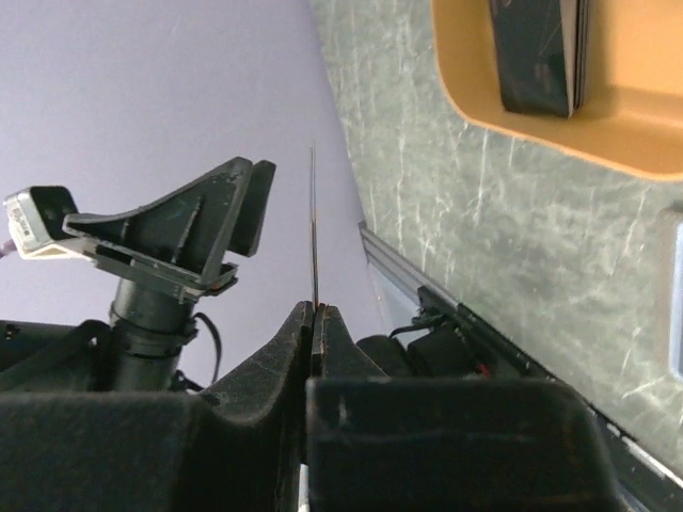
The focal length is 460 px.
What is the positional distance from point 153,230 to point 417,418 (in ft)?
0.981

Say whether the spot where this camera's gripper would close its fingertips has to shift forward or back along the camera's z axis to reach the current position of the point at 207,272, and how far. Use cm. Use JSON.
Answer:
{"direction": "forward", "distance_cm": 14.2}

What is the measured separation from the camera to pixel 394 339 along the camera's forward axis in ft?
1.670

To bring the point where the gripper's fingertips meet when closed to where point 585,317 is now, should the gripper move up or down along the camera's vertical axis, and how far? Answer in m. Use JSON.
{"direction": "down", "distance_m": 0.027}

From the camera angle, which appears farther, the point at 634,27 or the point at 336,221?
the point at 336,221

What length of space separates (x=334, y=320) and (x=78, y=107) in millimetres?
568

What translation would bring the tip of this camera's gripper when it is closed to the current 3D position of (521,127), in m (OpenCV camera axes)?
(0.109, -0.091, 0.113)

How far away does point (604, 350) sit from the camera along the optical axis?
331mm

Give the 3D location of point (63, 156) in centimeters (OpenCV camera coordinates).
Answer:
(-34.5, -12.4, 56.6)

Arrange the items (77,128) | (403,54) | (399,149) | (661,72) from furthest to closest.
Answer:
(77,128)
(399,149)
(403,54)
(661,72)

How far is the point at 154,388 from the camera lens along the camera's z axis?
34.2 cm

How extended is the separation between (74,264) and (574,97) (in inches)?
24.10

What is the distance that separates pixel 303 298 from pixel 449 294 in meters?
0.296

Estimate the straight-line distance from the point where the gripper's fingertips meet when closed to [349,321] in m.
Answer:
0.685

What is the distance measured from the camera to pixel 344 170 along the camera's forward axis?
2.331 feet

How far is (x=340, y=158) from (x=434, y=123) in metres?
0.293

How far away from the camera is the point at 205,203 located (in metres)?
0.297

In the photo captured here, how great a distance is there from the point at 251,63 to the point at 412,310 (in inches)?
16.13

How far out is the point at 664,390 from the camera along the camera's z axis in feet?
0.960

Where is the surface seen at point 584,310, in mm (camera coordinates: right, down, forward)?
(175, 40, 333)

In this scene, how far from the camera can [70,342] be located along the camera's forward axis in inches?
12.23

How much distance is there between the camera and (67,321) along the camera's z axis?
635 mm

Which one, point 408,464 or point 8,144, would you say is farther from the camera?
point 8,144

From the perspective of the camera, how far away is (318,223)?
73.1 centimetres

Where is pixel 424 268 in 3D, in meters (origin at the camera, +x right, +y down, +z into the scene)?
(0.104, 0.015, 0.588)

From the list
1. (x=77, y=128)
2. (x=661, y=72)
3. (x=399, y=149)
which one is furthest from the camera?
(x=77, y=128)
